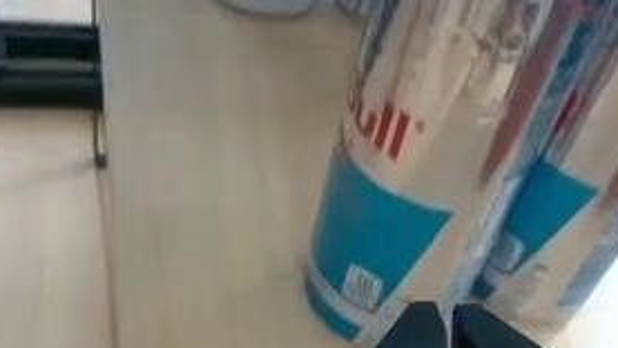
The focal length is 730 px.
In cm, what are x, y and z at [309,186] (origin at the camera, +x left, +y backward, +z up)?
(-0.1, -27.3, -0.5)

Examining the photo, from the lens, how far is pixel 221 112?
29.8 cm

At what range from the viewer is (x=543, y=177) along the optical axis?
207mm

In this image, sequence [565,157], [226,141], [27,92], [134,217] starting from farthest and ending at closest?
[27,92] → [226,141] → [134,217] → [565,157]

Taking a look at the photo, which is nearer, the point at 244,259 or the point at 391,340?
the point at 391,340

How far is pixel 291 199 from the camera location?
0.267 metres

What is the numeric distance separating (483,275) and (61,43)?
1.271 feet

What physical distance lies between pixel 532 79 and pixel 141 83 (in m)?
0.185

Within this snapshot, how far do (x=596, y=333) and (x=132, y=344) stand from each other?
15.3 cm

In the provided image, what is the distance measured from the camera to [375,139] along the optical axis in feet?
0.588

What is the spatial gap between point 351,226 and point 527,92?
0.062 m

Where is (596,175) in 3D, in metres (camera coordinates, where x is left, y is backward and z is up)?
(-0.081, -0.197, 0.000)

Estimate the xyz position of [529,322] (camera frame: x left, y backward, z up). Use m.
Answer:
(-0.075, -0.239, -0.050)

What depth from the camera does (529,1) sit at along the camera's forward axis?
0.146 metres

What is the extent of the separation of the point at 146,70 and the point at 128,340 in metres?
0.132

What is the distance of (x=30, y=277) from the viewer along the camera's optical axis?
1.311ft

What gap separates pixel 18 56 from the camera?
0.517 m

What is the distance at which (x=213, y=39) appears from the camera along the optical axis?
1.095 feet

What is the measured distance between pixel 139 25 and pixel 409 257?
0.192m

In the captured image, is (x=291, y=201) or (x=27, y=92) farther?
(x=27, y=92)

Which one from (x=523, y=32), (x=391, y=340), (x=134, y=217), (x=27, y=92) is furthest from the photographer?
(x=27, y=92)

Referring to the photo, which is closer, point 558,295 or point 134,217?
point 558,295

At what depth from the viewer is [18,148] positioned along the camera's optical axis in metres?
0.469
